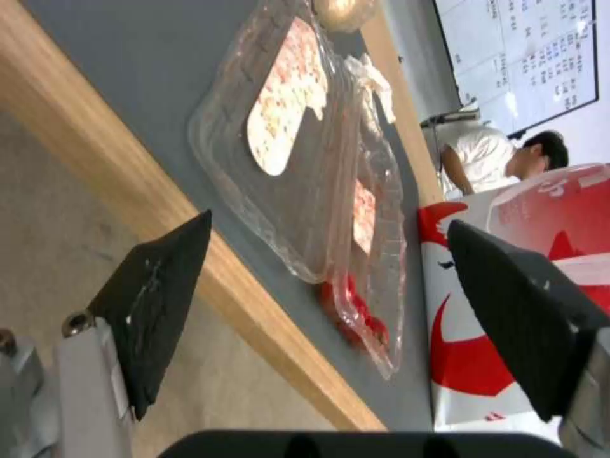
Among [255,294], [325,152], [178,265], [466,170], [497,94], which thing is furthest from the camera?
[497,94]

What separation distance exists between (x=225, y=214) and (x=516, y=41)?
3.101 m

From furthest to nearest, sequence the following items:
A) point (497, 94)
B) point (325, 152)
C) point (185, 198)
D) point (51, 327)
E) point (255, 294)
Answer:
point (497, 94), point (51, 327), point (325, 152), point (255, 294), point (185, 198)

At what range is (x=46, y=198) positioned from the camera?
2.340 ft

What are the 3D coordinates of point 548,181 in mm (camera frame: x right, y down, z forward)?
(312, -47, 390)

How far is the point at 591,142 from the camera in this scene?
8.536 feet

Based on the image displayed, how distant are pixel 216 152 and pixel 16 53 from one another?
7.7 cm

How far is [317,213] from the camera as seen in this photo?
22.9 centimetres

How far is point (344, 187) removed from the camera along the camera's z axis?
26.1cm

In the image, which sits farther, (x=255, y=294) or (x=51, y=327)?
(x=51, y=327)

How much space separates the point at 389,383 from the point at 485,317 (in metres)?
0.212

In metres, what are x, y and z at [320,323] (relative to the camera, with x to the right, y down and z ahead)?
(0.012, 0.049, 0.218)

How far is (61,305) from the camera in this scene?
702mm

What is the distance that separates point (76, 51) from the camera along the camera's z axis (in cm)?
11.5

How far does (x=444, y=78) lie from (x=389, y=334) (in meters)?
3.167

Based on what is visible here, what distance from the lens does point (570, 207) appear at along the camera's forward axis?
0.355 m

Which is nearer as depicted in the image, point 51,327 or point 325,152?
point 325,152

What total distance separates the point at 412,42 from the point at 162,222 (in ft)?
10.247

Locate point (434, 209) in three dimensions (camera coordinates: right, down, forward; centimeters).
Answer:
(22.6, -2.7, 53.2)

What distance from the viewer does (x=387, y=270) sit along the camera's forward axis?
0.277 m

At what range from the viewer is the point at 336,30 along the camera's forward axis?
33.8cm

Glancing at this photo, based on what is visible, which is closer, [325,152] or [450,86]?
[325,152]

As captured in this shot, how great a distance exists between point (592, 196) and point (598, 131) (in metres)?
3.126
